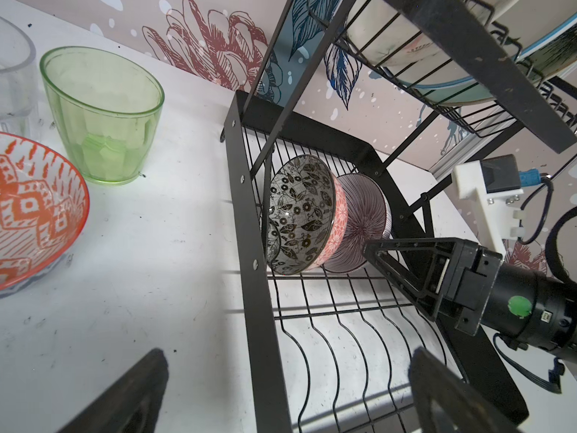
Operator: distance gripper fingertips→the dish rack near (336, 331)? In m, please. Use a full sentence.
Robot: The distance separating the dish rack near (336, 331) from the fingertips is 0.204 metres.
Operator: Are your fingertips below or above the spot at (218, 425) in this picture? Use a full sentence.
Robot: In the picture, the fingertips are above the spot at (218, 425).
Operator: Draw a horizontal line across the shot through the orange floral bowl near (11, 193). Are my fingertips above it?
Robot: No.
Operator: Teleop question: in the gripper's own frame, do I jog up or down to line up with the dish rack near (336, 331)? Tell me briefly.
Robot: Move down.
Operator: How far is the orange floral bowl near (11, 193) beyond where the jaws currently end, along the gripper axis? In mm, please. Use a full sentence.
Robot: Moving straight along its axis, the tool tip reaches the level of the orange floral bowl near (11, 193) after 118 millimetres.
